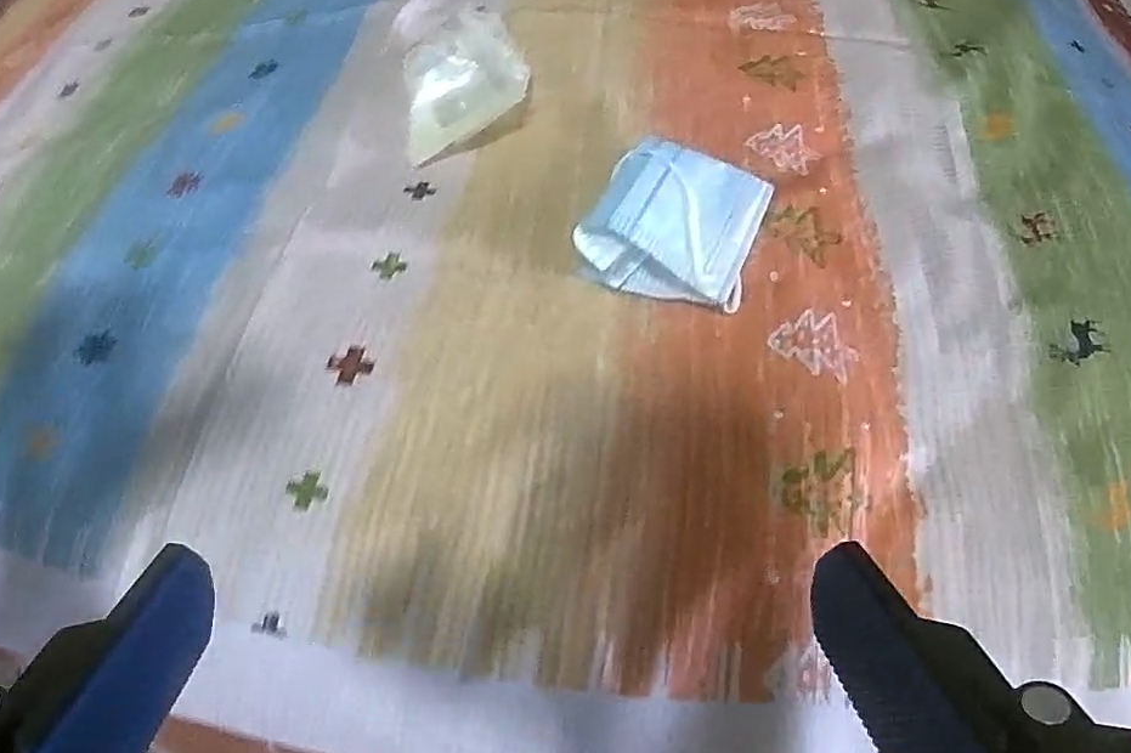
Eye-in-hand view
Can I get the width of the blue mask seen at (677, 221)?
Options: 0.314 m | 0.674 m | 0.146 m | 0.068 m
0.068 m
